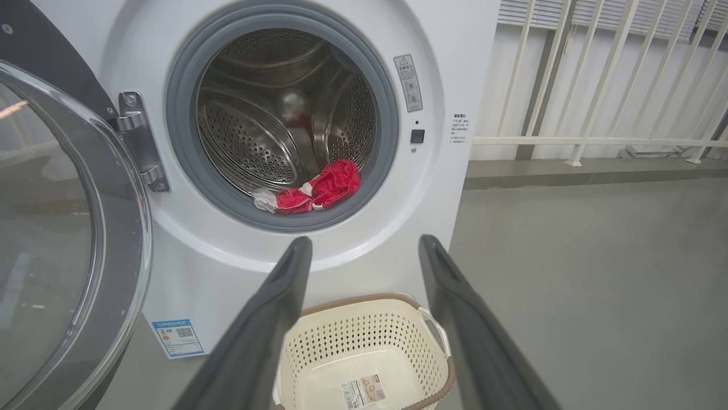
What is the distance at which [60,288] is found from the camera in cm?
26.0

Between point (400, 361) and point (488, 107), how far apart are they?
133.1 centimetres

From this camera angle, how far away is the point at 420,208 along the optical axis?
1.672ft

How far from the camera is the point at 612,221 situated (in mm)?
1152

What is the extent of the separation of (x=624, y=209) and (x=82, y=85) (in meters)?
1.809

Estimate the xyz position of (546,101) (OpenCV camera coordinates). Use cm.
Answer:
(105.1, -57.1, 156.7)

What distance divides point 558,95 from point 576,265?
1.134 metres

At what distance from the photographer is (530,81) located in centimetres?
150.7

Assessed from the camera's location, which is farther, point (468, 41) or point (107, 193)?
point (468, 41)

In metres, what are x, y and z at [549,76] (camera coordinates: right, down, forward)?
(1.017, -0.677, 1.481)

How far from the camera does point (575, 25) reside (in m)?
1.361

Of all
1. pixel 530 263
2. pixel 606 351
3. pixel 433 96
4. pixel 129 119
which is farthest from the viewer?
pixel 530 263

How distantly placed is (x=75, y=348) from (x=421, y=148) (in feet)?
1.633

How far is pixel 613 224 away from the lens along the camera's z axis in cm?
112.6

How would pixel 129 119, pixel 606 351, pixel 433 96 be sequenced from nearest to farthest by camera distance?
1. pixel 129 119
2. pixel 433 96
3. pixel 606 351

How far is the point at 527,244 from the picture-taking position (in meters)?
0.996

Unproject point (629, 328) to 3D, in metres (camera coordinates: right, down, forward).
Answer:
(0.681, 0.329, 0.674)

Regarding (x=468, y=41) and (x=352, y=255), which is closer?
(x=468, y=41)

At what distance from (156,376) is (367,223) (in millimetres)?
532

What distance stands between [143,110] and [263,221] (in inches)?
9.13

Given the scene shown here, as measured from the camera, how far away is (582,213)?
120.6 centimetres

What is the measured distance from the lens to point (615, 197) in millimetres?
1389
